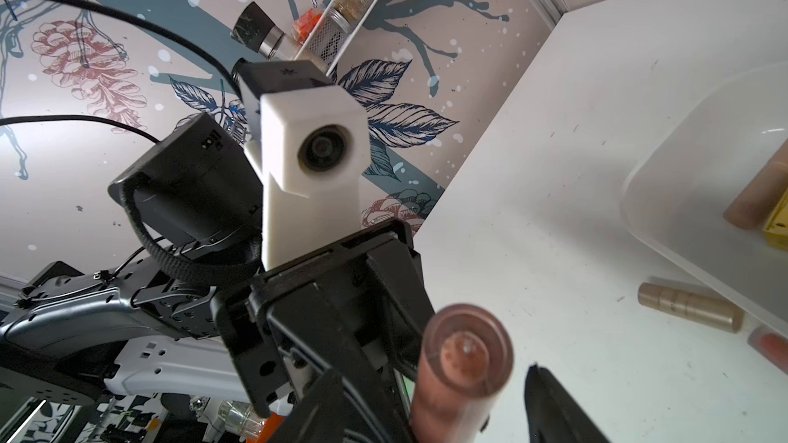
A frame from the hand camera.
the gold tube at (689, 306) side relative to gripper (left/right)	Right.
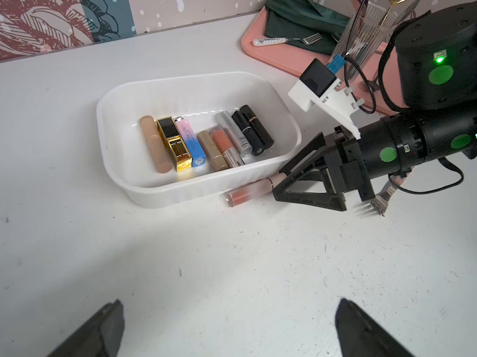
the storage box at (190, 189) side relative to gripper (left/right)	Left.
